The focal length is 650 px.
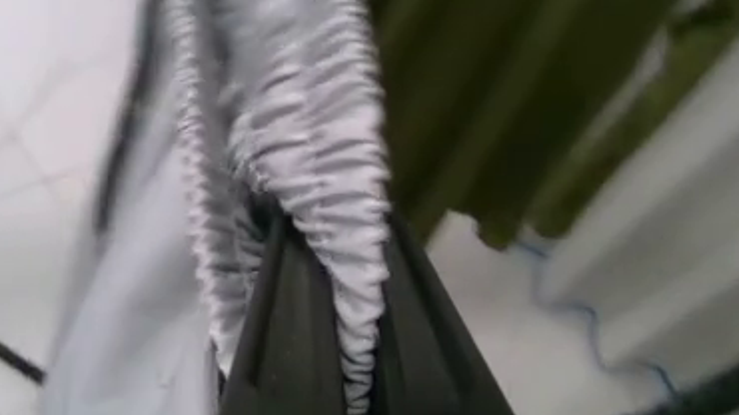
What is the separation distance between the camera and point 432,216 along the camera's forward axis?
773 mm

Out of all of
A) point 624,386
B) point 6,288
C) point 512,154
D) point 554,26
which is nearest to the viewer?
point 554,26

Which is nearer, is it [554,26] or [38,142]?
[554,26]

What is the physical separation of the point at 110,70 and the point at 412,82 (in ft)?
3.213

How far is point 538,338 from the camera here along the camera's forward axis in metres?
1.340

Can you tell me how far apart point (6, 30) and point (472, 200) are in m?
1.152

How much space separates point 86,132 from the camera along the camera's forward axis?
4.140 ft

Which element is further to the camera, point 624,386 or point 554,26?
point 624,386

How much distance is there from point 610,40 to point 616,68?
0.113 feet

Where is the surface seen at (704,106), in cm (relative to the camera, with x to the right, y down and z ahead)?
(52.4, -16.0, 110.2)

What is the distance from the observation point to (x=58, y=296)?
103.4 centimetres

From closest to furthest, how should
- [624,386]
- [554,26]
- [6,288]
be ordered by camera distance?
1. [554,26]
2. [6,288]
3. [624,386]

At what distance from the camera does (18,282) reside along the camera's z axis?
1.025 meters

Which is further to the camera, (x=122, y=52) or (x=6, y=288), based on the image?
(x=122, y=52)

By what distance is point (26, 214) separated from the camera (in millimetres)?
1105

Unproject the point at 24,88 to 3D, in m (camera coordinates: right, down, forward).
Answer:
(-0.722, -0.252, 1.271)

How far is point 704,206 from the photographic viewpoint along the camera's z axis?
114.6cm

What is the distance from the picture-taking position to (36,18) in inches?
55.07

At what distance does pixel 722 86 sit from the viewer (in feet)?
3.528

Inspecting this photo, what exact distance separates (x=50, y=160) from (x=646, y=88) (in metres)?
1.030

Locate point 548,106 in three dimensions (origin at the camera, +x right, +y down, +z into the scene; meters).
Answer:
(0.175, -0.101, 0.675)

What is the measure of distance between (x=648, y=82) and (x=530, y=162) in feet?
0.452

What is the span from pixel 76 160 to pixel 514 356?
3.078 ft
